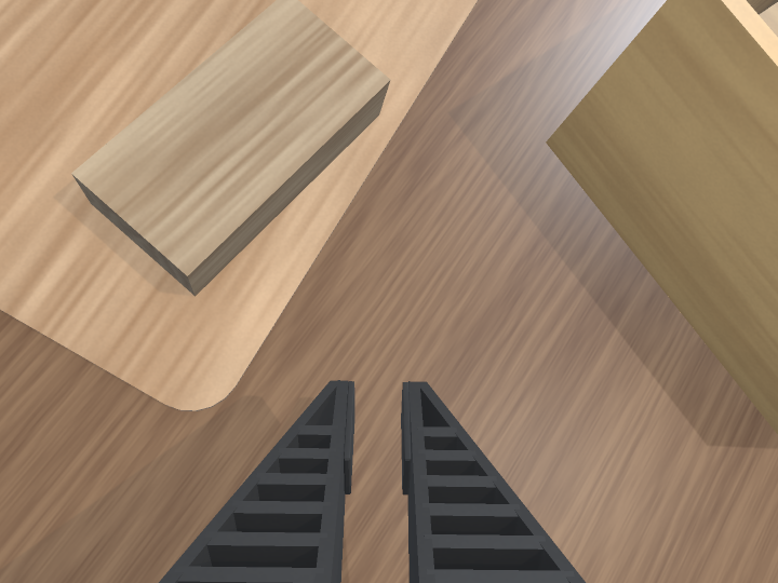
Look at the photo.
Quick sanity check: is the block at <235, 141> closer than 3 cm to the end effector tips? no
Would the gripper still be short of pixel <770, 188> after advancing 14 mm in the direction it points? yes
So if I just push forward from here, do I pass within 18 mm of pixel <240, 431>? no
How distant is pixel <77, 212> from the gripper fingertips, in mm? I estimate 82 mm.
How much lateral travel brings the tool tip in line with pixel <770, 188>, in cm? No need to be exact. 7 cm to the right, roughly.
